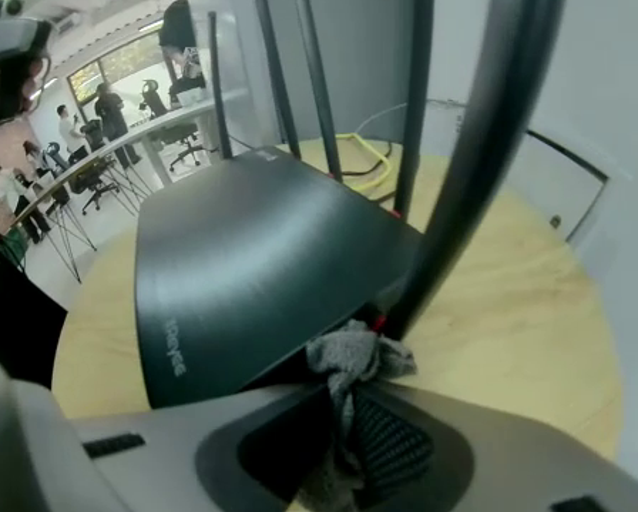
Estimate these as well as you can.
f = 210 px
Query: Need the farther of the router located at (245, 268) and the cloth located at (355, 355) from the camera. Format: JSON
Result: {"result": "router"}
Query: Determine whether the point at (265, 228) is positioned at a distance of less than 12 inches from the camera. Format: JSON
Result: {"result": true}
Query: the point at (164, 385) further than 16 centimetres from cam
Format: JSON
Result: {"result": false}
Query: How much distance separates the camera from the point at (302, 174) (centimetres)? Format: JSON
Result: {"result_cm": 19.2}
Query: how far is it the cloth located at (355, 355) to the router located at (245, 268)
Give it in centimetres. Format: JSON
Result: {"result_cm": 7.6}
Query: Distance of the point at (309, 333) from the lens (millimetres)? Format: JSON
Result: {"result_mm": 91}
